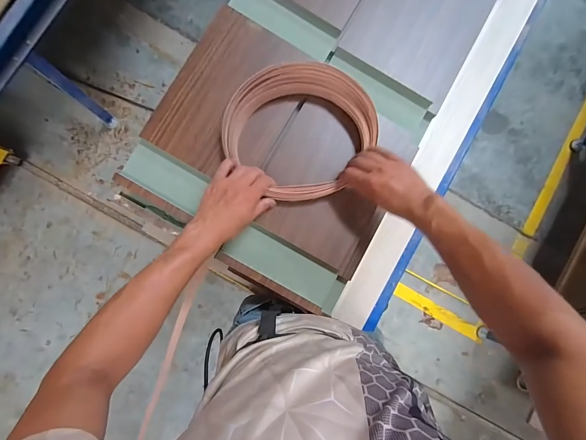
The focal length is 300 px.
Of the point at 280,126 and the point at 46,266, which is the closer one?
the point at 280,126

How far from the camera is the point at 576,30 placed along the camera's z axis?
58.50 inches

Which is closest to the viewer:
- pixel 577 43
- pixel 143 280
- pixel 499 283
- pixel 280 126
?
pixel 499 283

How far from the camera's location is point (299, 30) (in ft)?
1.976

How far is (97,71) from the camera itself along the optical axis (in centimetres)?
136.5

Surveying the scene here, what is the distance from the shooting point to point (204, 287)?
51.16 inches

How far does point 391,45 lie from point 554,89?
143.6 cm

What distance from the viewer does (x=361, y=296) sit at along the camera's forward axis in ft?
2.542

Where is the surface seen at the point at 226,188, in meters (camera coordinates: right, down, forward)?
(-0.105, -0.048, 0.471)

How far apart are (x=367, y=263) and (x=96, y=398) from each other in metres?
0.632

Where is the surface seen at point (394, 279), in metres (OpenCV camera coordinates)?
(0.276, 0.162, 0.811)

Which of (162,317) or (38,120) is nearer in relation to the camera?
(162,317)

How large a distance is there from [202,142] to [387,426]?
50.3 cm

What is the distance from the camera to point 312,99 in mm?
567

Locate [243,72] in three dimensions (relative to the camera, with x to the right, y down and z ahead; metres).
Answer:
(-0.092, -0.273, 0.567)

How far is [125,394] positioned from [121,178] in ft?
3.655

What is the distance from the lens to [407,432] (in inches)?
9.16

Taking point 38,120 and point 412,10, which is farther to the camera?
point 38,120

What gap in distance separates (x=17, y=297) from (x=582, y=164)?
8.572 ft

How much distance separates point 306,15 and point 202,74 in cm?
23.8

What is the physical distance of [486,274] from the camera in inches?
13.82

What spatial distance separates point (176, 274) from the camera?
405 millimetres

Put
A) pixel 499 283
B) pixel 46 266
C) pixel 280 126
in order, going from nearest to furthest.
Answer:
1. pixel 499 283
2. pixel 280 126
3. pixel 46 266
